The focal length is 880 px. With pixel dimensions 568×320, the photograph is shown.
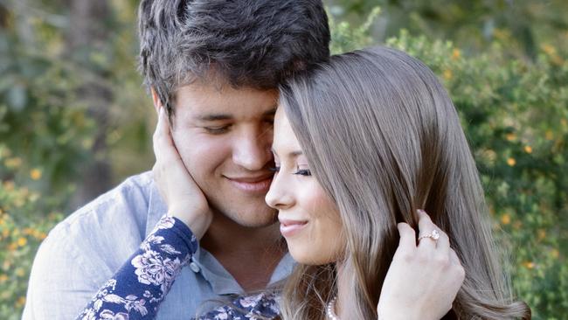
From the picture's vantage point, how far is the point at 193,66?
2.56 metres

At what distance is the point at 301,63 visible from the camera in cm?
253

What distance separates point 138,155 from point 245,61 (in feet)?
15.4

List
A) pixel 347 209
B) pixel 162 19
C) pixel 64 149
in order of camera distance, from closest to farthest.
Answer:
pixel 347 209 < pixel 162 19 < pixel 64 149

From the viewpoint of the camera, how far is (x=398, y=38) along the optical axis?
3.40 m

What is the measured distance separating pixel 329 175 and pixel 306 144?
10 centimetres

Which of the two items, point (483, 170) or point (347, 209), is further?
point (483, 170)

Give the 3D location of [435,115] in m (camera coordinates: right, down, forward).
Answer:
(0.39, -0.11, 2.26)

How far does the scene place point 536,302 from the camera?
3006mm

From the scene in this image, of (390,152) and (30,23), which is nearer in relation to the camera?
(390,152)

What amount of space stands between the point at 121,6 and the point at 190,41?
557 cm

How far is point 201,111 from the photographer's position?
2574 millimetres

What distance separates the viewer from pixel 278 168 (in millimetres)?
2336

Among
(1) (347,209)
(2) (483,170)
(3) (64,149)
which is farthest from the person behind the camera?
(3) (64,149)

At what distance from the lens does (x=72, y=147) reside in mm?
5719

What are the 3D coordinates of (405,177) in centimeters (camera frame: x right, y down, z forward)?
(30, 4, 220)

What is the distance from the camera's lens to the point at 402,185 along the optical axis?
7.26 feet

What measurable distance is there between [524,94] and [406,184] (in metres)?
1.34

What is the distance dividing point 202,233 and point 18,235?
98cm

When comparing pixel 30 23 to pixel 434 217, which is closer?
pixel 434 217

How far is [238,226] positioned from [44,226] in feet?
3.03

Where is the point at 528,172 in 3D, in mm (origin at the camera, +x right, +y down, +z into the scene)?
(940, 49, 3381)

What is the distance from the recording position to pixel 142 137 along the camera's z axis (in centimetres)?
623
